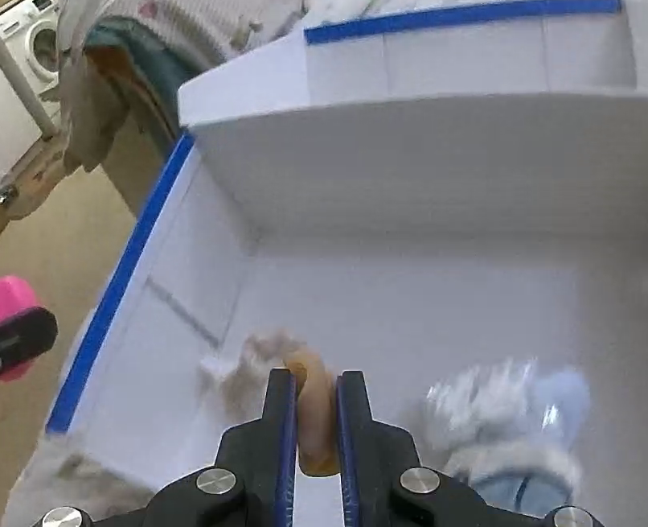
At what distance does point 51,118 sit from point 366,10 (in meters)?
2.420

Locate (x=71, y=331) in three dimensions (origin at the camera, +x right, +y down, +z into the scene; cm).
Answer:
(-69.9, 18.8, 123.6)

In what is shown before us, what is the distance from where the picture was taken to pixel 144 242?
29.0 cm

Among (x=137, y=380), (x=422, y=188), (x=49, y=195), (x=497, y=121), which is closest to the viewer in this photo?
(x=497, y=121)

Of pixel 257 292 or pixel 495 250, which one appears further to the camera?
pixel 257 292

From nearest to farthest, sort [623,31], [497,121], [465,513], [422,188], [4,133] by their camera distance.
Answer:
[465,513], [497,121], [422,188], [623,31], [4,133]

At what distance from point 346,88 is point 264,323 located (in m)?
0.269

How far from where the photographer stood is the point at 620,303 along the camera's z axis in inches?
10.69

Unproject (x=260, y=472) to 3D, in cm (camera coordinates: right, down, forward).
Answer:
(-1.1, 3.8, 8.3)

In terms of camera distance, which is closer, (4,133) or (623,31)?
(623,31)

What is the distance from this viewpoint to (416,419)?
0.283 m

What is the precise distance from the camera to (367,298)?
1.130ft

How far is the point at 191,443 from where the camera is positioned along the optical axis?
0.326 m

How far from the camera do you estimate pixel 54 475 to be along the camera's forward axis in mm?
329

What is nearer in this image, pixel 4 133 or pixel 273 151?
pixel 273 151

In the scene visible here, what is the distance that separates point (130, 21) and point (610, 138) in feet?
1.776

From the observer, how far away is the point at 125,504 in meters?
0.300

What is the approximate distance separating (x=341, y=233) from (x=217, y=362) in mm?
136

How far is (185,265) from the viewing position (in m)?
0.328

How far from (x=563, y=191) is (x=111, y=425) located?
30.9cm

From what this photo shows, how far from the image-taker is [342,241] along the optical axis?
0.381 metres

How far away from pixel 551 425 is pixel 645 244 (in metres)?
0.168

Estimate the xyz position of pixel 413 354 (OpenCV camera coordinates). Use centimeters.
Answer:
(5.7, 5.8, 30.8)
